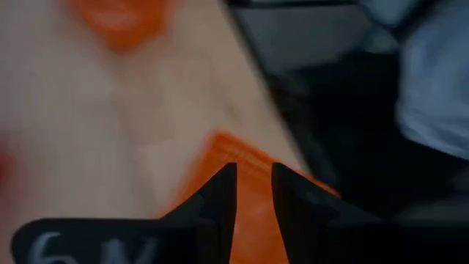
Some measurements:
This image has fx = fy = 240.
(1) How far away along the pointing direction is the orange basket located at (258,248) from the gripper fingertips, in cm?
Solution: around 11.6 centimetres
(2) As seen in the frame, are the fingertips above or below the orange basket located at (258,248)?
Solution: above
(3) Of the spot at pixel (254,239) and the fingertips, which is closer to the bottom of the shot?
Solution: the spot at pixel (254,239)
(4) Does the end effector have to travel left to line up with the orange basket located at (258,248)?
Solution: nope
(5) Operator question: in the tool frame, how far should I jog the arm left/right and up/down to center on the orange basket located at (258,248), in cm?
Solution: right: 1.5 centimetres, then down: 16.2 centimetres
